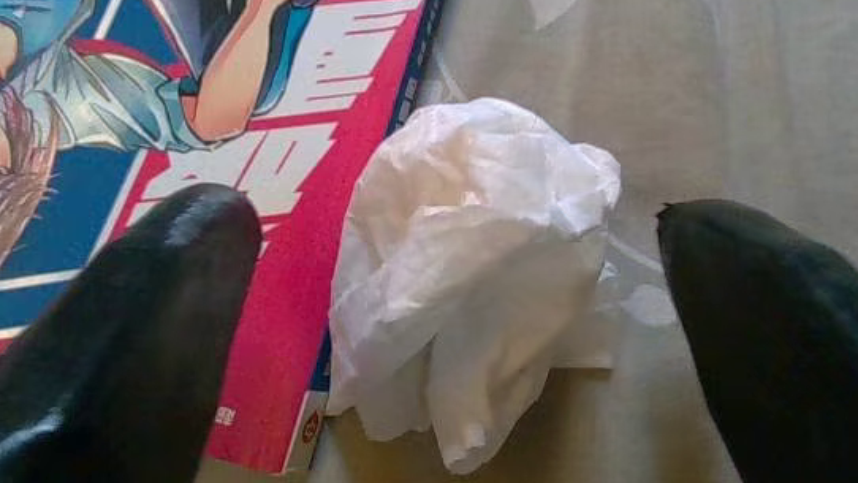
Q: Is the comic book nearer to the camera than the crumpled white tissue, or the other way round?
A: the crumpled white tissue
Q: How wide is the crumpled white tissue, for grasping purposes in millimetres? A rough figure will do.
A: roughly 56 mm
